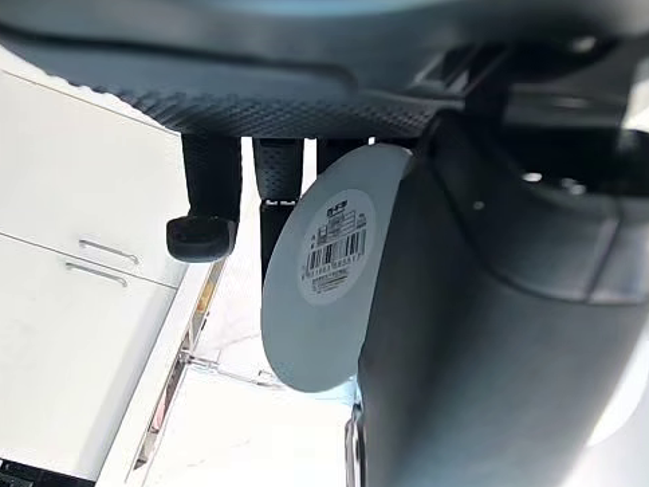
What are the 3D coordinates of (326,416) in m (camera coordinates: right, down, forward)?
(0.007, 0.606, 1.390)

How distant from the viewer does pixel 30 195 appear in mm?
900

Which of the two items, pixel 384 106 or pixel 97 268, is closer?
pixel 384 106

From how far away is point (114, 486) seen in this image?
750mm

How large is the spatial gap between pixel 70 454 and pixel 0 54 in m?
0.946

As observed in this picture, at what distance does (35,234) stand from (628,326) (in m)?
1.066

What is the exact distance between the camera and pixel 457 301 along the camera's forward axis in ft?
0.156

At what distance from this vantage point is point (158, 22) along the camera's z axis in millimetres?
45

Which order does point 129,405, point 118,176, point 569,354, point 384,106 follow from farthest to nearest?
point 118,176, point 129,405, point 384,106, point 569,354

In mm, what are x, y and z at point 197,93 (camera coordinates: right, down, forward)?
(-20, -24, 64)

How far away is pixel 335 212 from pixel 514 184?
0.193ft

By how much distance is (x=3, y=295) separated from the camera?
80.8 centimetres

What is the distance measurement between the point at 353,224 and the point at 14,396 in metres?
0.939

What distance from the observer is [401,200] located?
2.40 inches

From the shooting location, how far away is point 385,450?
0.062 m

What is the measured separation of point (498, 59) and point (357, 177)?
0.049 metres

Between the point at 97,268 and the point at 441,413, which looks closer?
the point at 441,413

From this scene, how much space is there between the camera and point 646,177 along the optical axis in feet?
0.145

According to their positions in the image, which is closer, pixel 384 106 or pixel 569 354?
pixel 569 354

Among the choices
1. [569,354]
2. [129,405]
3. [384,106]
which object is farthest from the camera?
[129,405]

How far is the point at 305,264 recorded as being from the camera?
0.339ft

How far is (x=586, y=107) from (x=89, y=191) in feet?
3.524

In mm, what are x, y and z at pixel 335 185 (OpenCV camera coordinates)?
(3, -15, 103)
